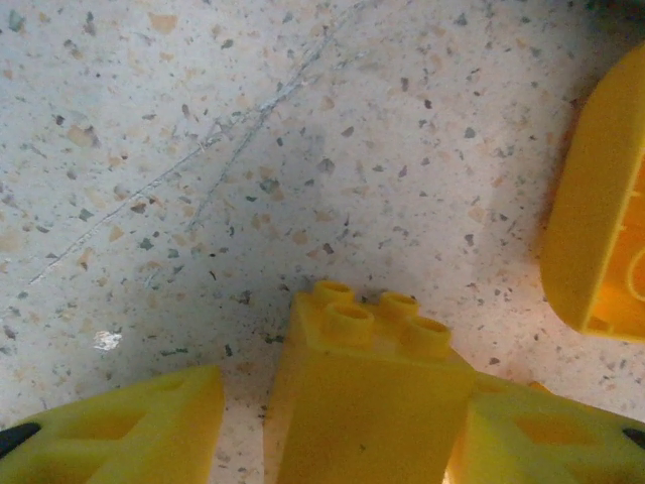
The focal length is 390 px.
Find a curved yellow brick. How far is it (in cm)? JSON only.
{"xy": [605, 223], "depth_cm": 8.2}
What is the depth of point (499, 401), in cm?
7.1
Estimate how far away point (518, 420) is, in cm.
6.8
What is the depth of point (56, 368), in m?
0.09
